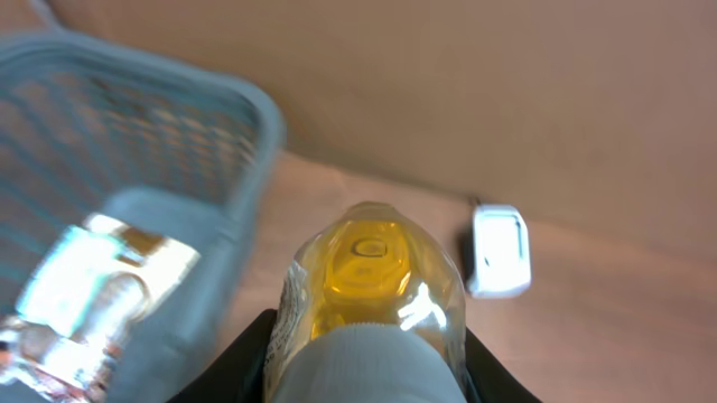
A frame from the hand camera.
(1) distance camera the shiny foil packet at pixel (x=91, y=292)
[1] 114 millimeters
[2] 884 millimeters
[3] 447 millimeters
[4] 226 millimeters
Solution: [3]
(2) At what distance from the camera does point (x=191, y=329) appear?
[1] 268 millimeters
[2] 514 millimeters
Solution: [1]
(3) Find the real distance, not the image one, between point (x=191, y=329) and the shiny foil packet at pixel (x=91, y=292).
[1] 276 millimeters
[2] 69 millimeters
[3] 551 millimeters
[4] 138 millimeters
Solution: [1]
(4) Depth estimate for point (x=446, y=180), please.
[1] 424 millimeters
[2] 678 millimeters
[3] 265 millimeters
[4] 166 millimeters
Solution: [2]
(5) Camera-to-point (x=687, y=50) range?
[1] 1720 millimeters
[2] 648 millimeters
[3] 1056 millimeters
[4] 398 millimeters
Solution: [4]
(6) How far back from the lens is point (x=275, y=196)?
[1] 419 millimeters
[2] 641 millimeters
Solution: [2]
